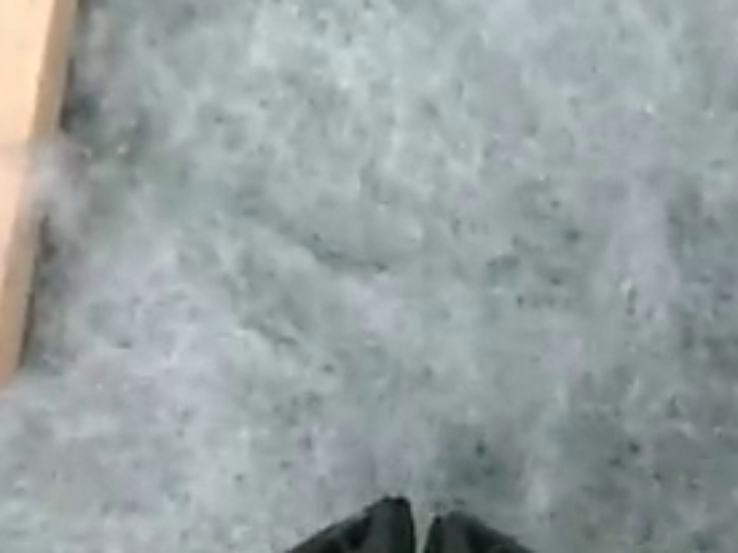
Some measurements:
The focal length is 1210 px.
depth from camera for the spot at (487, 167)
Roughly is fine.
~14cm
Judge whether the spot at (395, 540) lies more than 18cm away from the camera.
No
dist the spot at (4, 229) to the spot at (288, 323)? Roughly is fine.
~3cm
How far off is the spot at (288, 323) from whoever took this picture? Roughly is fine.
~14cm
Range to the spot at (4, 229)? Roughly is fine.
~13cm
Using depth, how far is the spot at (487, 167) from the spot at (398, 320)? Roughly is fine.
~2cm
